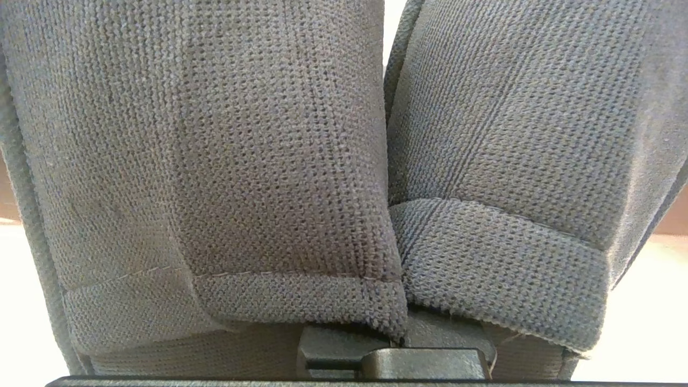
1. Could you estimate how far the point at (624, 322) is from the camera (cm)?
77.1 cm.
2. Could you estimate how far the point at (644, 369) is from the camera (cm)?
70.4 cm.
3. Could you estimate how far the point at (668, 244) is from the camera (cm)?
92.2 cm.
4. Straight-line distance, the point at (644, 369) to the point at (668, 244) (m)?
0.404 m.
